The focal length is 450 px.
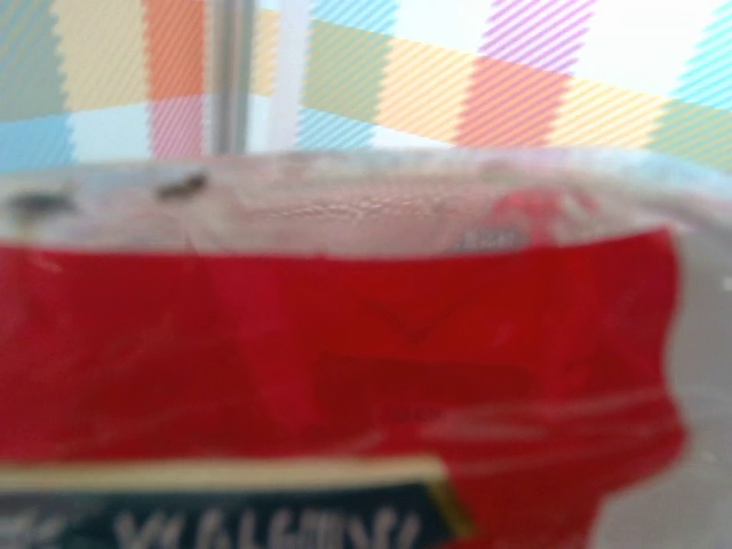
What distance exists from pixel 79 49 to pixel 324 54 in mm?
232

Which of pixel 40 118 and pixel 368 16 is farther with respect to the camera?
pixel 368 16

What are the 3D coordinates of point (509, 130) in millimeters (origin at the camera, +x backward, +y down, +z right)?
(-449, -146, 151)

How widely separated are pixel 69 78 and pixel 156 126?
0.103 meters

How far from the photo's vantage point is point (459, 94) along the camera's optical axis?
449 millimetres

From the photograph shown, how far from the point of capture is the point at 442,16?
16.74 inches

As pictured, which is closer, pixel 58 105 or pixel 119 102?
pixel 58 105

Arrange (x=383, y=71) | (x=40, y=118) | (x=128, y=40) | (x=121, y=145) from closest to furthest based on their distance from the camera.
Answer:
(x=40, y=118) → (x=128, y=40) → (x=121, y=145) → (x=383, y=71)

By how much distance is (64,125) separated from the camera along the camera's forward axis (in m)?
0.336

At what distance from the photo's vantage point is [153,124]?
42.6 centimetres

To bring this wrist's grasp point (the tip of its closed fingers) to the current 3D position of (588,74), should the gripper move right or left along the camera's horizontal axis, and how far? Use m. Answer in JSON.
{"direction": "right", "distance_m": 0.210}

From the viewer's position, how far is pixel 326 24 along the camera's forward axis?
0.458m

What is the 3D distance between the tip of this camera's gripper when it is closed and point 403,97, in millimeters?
436

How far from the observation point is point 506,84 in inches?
17.05

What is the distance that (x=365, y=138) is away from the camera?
0.497m

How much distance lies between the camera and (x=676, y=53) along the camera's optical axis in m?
0.384

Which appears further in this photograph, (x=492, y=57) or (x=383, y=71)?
(x=383, y=71)

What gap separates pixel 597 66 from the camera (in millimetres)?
404

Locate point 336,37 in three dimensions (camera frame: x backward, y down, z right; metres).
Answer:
(-0.460, -0.246, -0.023)

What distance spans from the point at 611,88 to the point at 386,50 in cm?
21.6

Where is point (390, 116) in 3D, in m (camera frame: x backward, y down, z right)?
(-0.478, -0.170, 0.033)

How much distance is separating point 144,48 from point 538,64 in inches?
14.00

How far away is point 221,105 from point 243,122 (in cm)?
3.1

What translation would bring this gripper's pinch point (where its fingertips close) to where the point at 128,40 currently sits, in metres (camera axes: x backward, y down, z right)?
(-0.274, -0.230, -0.191)

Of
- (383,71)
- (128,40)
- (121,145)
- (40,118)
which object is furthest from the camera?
(383,71)

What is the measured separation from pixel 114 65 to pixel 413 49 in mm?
271
